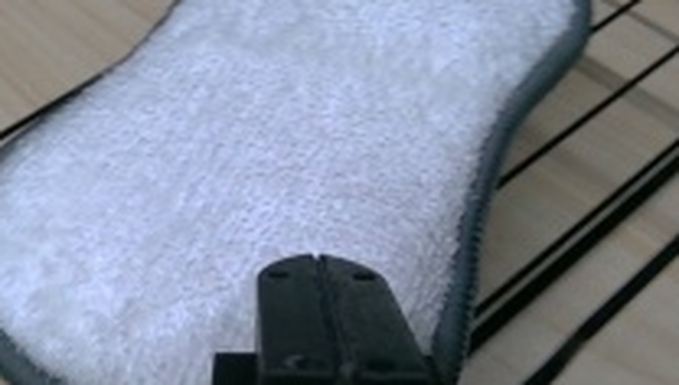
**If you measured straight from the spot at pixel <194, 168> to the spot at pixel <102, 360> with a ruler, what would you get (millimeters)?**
Roughly 39 millimeters

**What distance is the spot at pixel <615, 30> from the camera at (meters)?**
Roughly 0.245 meters

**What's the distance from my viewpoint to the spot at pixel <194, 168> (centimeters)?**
Roughly 13.0 centimeters

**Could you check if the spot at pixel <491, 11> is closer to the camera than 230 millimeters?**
Yes

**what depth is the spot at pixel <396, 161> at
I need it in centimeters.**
Roughly 13.6 centimeters

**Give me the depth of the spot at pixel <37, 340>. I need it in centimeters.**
Roughly 11.9 centimeters

